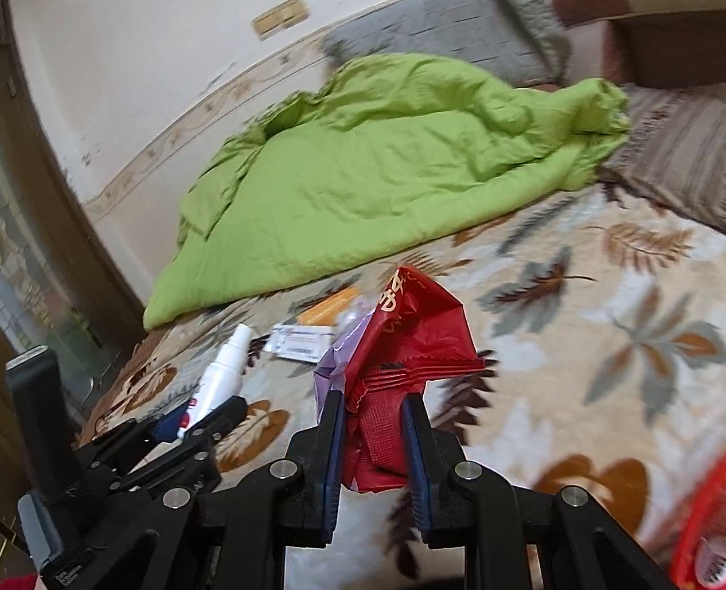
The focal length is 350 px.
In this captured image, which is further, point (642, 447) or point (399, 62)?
point (399, 62)

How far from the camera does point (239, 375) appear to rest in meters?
0.234

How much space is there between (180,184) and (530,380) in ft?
4.098

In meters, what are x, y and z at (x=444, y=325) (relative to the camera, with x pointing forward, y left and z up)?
(0.138, -0.033, -0.012)

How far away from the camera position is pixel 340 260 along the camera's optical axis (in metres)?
0.693

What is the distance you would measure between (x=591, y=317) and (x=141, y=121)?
4.652 feet

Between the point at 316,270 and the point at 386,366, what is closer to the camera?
the point at 386,366

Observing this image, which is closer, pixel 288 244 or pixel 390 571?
pixel 390 571

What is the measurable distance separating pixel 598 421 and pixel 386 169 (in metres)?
0.651

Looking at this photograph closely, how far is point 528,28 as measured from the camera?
2.106 feet

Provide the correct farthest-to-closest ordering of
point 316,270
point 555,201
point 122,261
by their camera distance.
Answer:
point 122,261
point 316,270
point 555,201

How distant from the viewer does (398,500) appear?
249mm

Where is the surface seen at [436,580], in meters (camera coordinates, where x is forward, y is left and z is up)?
(0.184, -0.051, -0.201)

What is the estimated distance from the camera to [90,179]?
109.7 centimetres

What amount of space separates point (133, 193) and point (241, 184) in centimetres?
67.2

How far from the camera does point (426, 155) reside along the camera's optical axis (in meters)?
0.715

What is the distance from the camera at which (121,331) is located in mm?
1153

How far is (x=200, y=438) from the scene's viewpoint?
6.95 inches

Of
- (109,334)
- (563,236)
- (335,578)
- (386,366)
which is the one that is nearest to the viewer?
(386,366)

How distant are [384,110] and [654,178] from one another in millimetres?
618

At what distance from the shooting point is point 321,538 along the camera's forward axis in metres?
0.062

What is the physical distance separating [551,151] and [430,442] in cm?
66.7

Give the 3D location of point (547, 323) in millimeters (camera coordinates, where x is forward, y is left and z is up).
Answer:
(342, -199, -29)
